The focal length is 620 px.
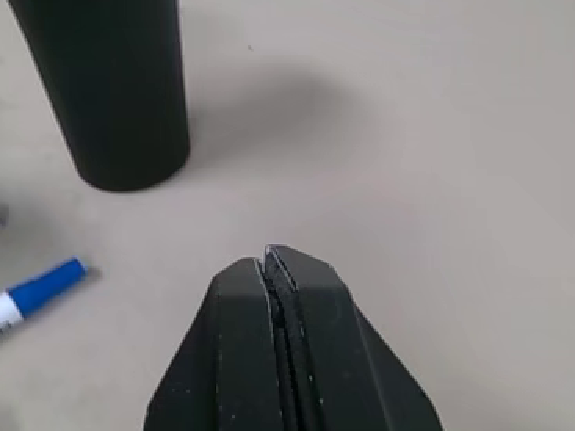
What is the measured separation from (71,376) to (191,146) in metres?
0.148

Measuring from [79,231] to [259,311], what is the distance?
0.739ft

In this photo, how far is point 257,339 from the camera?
70 millimetres

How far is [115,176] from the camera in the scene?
0.294 m

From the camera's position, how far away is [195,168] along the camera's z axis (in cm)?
31.2

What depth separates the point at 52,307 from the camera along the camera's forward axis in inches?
9.61

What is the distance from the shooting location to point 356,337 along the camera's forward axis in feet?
0.235

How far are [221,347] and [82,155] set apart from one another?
0.813 ft

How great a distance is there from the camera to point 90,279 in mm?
256

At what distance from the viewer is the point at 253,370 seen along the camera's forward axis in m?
0.066

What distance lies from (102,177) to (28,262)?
56 millimetres

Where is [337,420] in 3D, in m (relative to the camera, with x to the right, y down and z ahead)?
(0.005, 0.020, 0.061)

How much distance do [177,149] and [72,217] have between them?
2.41 inches

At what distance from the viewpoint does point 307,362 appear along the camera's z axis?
2.69 inches

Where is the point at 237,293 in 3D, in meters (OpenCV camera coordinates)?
(-0.006, 0.010, 0.078)

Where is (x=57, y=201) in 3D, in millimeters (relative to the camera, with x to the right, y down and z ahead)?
(-114, -7, 297)

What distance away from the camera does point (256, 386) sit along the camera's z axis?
0.064 metres
